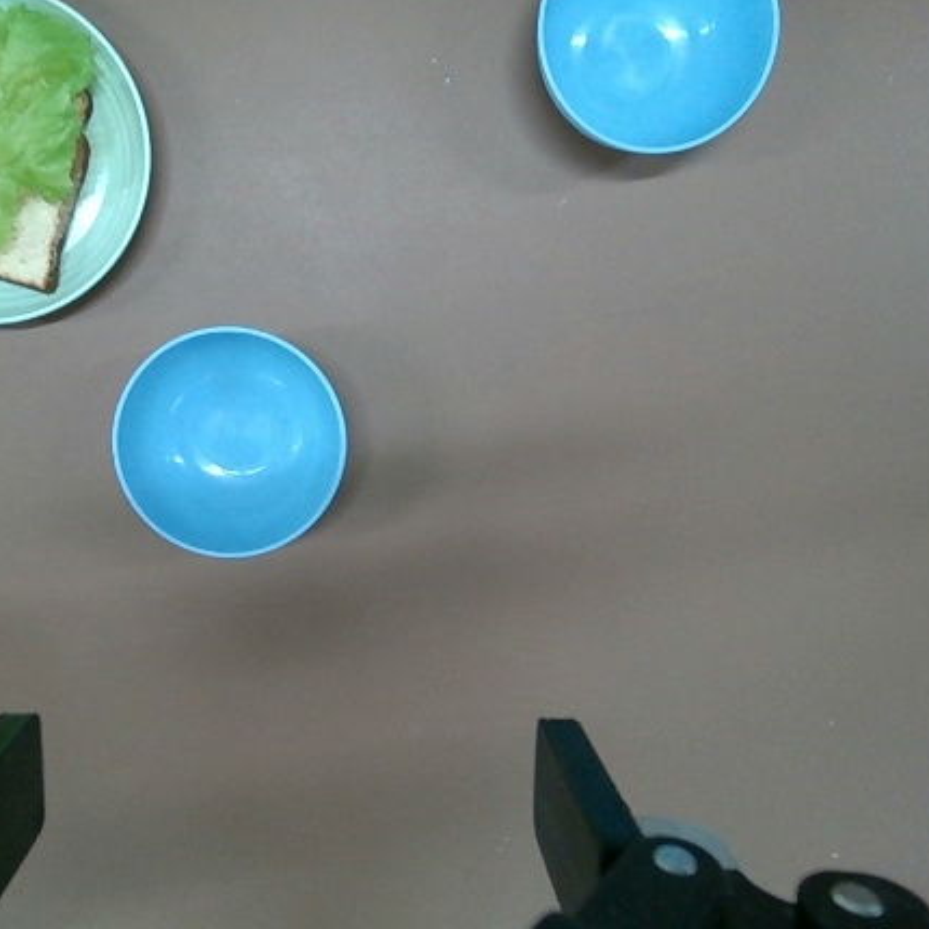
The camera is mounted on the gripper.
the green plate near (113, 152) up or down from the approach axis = up
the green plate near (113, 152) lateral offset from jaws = left: 13.0 cm
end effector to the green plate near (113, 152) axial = 35.7 cm
